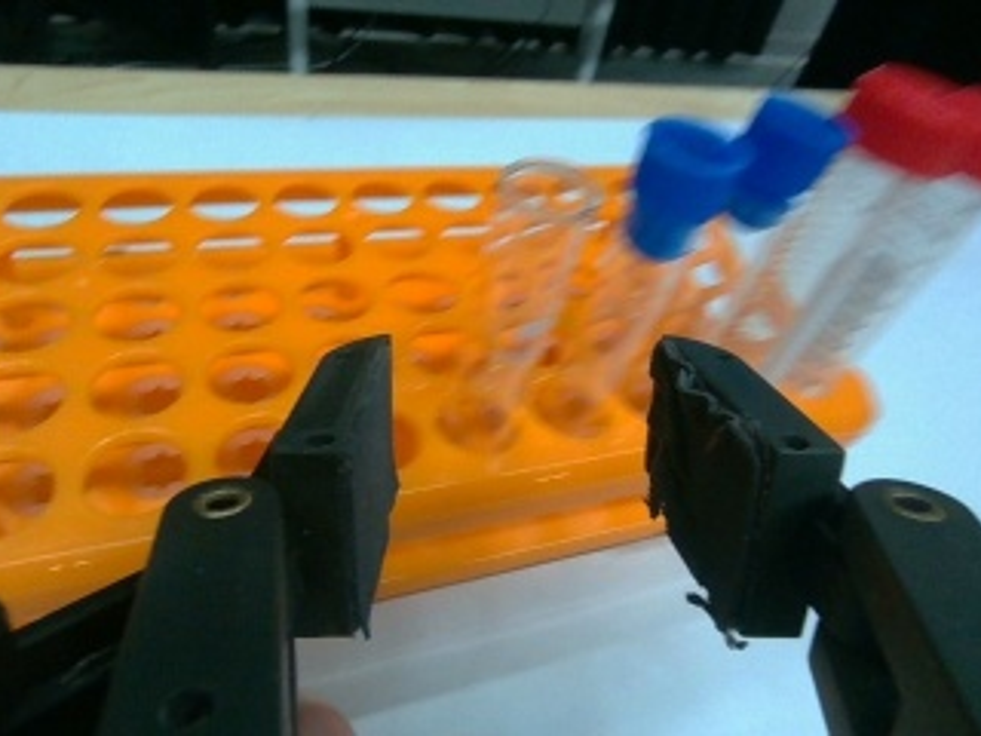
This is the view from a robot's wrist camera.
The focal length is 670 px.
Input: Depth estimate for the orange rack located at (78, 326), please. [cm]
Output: 14.6 cm.
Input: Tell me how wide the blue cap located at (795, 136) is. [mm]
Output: 13 mm.
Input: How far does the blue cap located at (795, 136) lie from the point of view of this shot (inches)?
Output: 4.2 in.
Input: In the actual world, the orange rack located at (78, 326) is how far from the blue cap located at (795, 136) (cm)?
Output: 14.7 cm.
